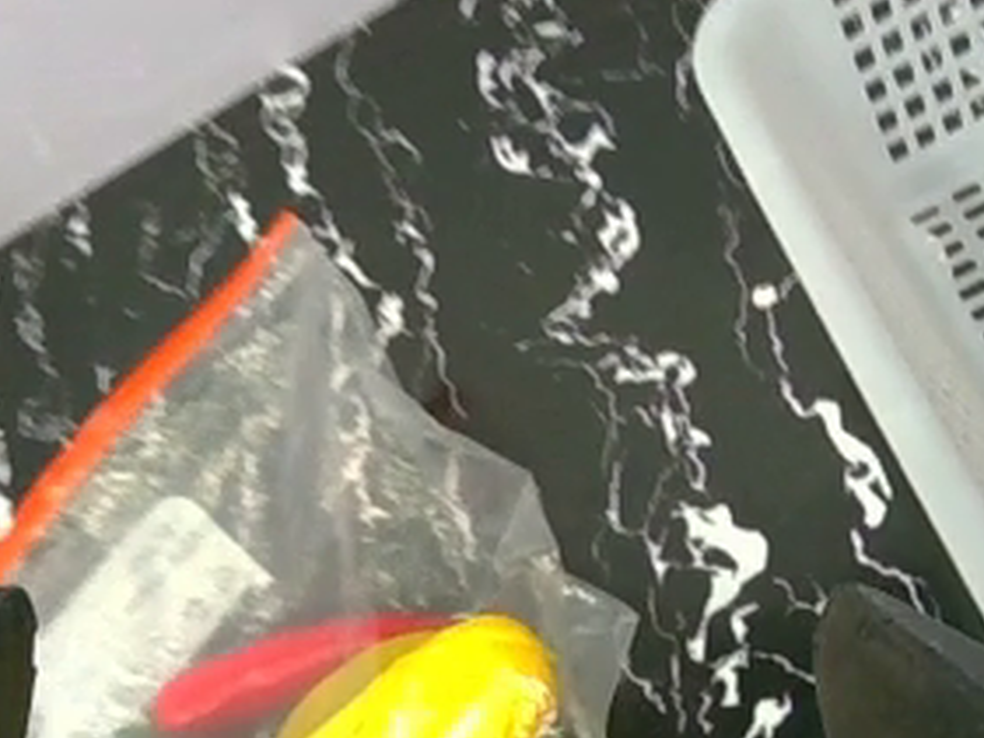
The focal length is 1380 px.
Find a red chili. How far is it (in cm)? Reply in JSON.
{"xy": [257, 676], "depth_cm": 50.1}
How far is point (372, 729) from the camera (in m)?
0.418
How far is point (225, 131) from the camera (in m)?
0.708
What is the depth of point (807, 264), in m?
0.386
